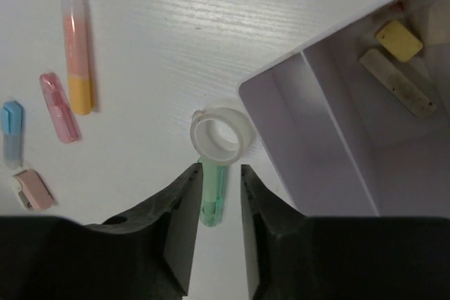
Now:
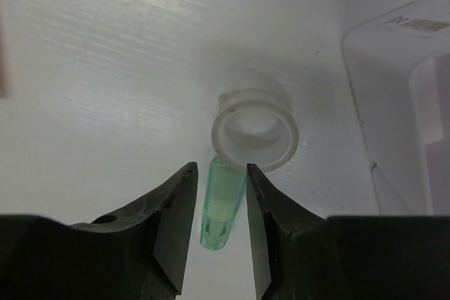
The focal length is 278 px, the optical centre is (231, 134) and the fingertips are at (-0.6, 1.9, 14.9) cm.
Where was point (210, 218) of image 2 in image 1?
[204, 199]
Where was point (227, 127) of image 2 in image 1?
[198, 131]
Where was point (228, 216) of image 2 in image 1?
[213, 198]
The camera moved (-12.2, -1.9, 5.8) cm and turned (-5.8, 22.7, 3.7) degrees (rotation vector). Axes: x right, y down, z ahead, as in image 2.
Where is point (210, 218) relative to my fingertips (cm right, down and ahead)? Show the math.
Match in image 1: (204, 199)
Lens distortion: small
Without the rotation = (204, 199) rotated by (5.8, -22.7, -3.7) degrees = (88, 181)
Shift in x = 88 - 210 = -122 px
Pixels from centre = 88 - 231 = -143 px
Depth = (focal length · move right - pixels from centre · move ahead) / shift = (278 · (-12.2) - (-143) · 5.8) / (-122) = (-3391.6 - (-829.4)) / (-122) = -2562.2 / (-122) = 21.0 cm
Right of the camera = (x - centre x) · depth / focal length = (210 - 231) · 21.0 / 278 = -1.6 cm
Down from the camera = (y - centre y) · depth / focal length = (218 - 134) · 21.0 / 278 = 6.3 cm
From the fingertips = (right, down, depth) - fingertips = (-1.6, 6.3, 21.0) - (-0.6, 1.9, 14.9) = (-1.0, 4.4, 6.1) cm
Between the fingers? no
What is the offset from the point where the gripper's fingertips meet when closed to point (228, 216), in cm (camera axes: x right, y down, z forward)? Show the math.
Match in image 1: (213, 198)
Lens distortion: small
Without the rotation = (213, 198) rotated by (5.8, -22.7, -3.7) degrees = (98, 179)
Shift in x = 98 - 228 = -130 px
Pixels from centre = 98 - 231 = -133 px
Depth = (focal length · move right - pixels from centre · move ahead) / shift = (278 · (-12.2) - (-133) · 5.8) / (-130) = (-3391.6 - (-771.4)) / (-130) = -2620.2 / (-130) = 20.2 cm
Right of the camera = (x - centre x) · depth / focal length = (228 - 231) · 20.2 / 278 = -0.2 cm
Down from the camera = (y - centre y) · depth / focal length = (216 - 134) · 20.2 / 278 = 6.0 cm
From the fingertips = (right, down, depth) - fingertips = (-0.2, 6.0, 20.2) - (-0.6, 1.9, 14.9) = (0.4, 4.1, 5.3) cm
Between the fingers? no
